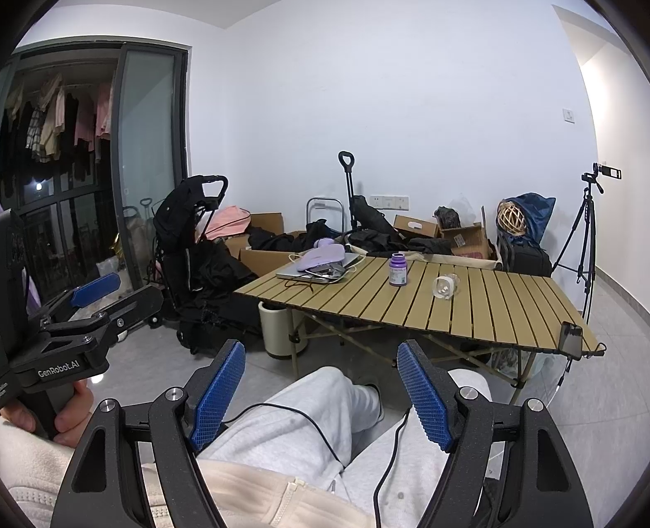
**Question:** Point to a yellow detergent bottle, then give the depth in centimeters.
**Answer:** I don't see a yellow detergent bottle.

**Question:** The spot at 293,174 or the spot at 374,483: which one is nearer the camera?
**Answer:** Should be the spot at 374,483.

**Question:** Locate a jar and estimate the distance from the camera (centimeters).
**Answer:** 446,286, 71 cm

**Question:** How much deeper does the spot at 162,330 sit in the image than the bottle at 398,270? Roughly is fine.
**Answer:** My estimate is 70 cm.

